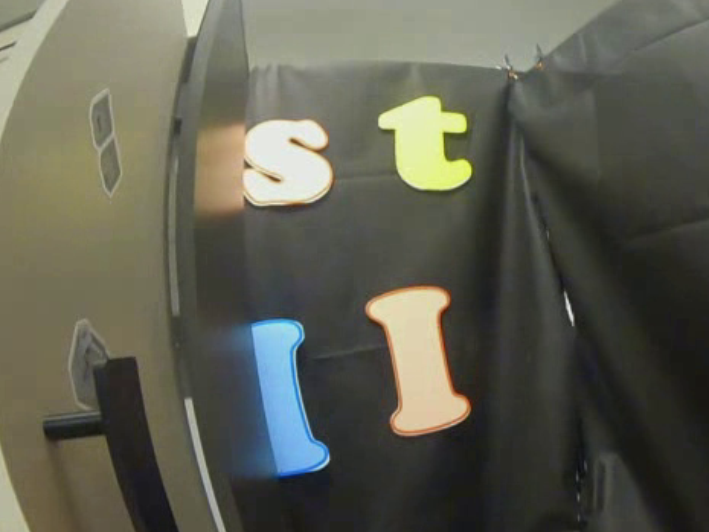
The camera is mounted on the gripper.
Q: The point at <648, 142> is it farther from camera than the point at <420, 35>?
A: no
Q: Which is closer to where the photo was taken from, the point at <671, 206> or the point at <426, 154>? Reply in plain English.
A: The point at <671, 206> is in front.
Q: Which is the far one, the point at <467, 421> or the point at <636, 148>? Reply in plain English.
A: My answer is the point at <467, 421>.
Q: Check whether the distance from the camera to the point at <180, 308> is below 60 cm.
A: yes
